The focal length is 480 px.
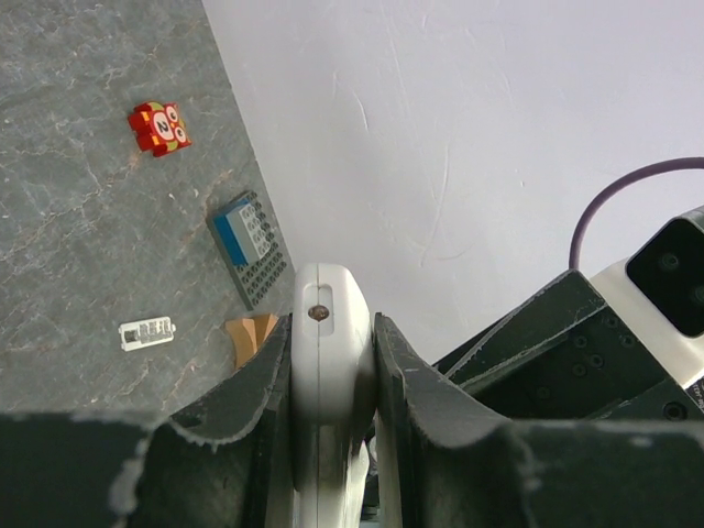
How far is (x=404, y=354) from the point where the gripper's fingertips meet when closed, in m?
0.045

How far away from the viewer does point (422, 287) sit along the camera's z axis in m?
0.791

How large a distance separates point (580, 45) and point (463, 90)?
160 millimetres

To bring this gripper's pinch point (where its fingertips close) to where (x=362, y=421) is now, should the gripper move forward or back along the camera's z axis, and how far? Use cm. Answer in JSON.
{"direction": "back", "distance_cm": 4.0}

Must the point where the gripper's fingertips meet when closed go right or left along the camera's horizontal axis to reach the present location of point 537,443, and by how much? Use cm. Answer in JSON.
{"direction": "right", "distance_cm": 1.8}

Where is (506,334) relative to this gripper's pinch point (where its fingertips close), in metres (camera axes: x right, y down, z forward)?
(0.068, 0.010, 0.047)

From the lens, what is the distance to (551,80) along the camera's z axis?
65.9 cm

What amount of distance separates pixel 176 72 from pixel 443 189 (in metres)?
0.411

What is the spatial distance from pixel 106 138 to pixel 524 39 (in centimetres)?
54.9

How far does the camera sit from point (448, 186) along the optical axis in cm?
73.4

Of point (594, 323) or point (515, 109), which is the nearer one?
point (594, 323)

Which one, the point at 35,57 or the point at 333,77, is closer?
the point at 35,57

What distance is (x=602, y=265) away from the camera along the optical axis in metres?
0.715

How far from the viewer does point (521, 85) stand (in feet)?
2.197

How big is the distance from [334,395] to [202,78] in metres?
0.629

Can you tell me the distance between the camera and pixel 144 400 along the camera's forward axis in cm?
41.7

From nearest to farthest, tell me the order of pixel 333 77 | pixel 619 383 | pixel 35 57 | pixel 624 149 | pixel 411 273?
pixel 619 383 < pixel 35 57 < pixel 624 149 < pixel 333 77 < pixel 411 273

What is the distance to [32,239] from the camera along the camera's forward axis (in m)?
0.351

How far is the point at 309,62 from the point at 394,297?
1.317ft

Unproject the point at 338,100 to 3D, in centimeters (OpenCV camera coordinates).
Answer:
(-2.2, -25.3, 73.4)

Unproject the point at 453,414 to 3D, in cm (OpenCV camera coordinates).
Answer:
(1.6, 2.3, 7.4)

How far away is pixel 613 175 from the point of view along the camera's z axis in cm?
67.5

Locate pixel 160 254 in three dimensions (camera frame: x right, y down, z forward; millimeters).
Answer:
(-196, -9, 478)

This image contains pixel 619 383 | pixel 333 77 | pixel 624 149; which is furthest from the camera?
pixel 333 77

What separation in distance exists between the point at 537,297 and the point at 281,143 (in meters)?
0.639

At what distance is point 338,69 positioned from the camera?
722 millimetres
